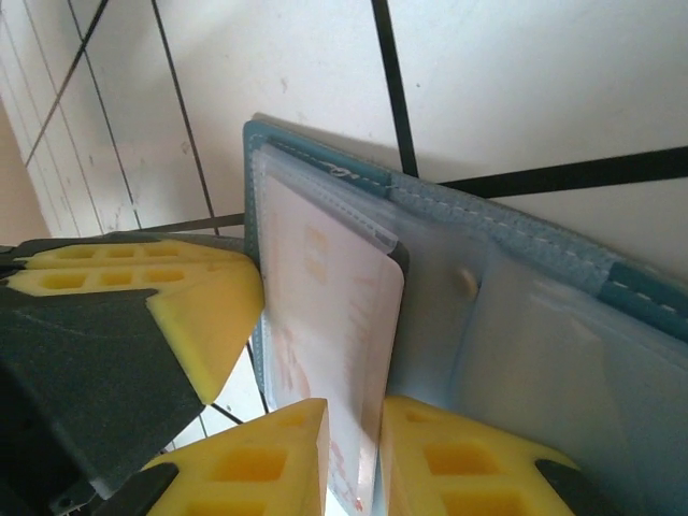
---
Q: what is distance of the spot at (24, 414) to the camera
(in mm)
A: About 100 mm
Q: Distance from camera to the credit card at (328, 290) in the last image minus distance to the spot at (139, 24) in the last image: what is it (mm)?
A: About -63 mm
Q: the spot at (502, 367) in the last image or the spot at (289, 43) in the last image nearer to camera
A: The spot at (502, 367) in the last image
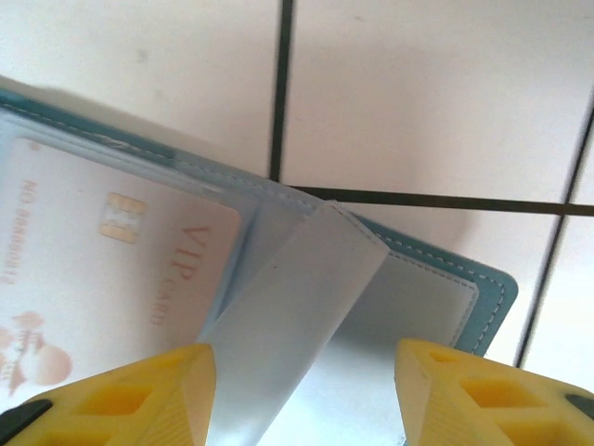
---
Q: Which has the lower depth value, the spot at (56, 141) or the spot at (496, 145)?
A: The spot at (56, 141)
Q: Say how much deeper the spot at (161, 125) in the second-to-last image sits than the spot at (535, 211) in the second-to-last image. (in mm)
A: About 104 mm
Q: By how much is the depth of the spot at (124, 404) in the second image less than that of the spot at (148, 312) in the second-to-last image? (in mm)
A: 27 mm
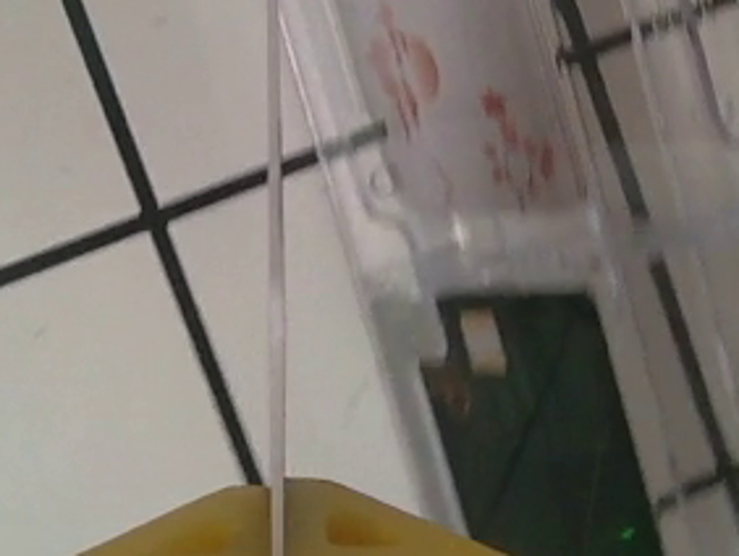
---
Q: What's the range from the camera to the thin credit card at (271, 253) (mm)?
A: About 214 mm
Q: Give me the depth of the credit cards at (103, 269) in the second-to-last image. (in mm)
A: About 99 mm
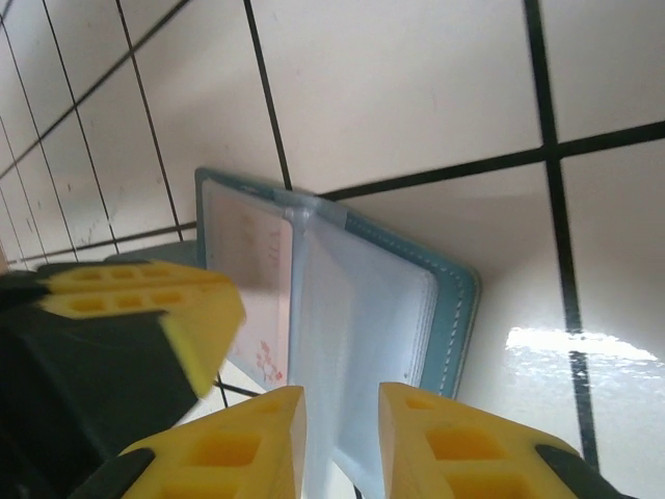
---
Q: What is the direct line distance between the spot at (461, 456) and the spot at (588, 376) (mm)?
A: About 64 mm
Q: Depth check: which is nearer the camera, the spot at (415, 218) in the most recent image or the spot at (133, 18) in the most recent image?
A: The spot at (415, 218) in the most recent image
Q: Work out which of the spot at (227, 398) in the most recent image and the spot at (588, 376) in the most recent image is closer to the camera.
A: The spot at (588, 376) in the most recent image
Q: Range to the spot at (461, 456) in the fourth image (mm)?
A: About 72 mm
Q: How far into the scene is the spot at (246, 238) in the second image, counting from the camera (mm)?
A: About 99 mm
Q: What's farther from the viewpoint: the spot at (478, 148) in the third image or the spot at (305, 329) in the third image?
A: The spot at (305, 329) in the third image
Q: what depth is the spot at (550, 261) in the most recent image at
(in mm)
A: About 112 mm
